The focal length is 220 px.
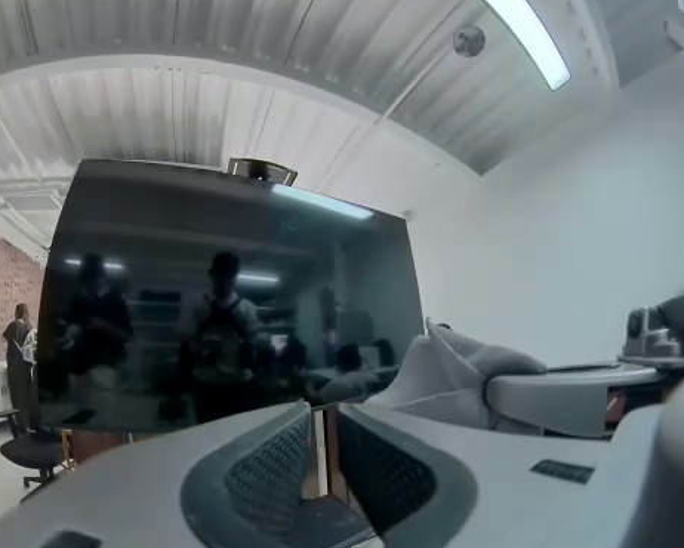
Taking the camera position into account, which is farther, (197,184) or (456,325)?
(456,325)

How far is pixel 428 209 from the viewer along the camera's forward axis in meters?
3.22

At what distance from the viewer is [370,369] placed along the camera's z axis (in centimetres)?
79.8

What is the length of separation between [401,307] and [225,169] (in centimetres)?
232.5

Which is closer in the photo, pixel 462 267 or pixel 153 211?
pixel 153 211

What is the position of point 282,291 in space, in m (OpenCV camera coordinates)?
(-0.190, 0.053, 0.690)

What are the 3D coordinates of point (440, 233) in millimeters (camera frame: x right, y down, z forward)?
(1367, -571, 2998)

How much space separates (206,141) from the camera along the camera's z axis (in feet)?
5.76

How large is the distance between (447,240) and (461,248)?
23.7 centimetres

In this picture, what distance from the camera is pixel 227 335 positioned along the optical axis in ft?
1.87

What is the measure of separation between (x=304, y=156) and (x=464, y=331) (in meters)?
2.67

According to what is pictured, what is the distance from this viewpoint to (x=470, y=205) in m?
2.65

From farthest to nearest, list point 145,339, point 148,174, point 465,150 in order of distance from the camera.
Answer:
point 465,150
point 148,174
point 145,339

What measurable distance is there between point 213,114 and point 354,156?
1.45 m

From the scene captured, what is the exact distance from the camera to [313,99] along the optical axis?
1.47 metres

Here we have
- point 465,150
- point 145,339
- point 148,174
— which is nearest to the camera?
point 145,339

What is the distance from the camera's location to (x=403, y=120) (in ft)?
6.12

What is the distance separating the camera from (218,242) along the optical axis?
2.013 ft

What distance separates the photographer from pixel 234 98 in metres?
1.45

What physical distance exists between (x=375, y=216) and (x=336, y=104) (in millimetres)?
1201

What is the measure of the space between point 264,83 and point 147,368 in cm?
180.8

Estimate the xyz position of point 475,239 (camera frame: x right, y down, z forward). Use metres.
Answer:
(1.628, -0.432, 2.535)

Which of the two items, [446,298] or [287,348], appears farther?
[446,298]
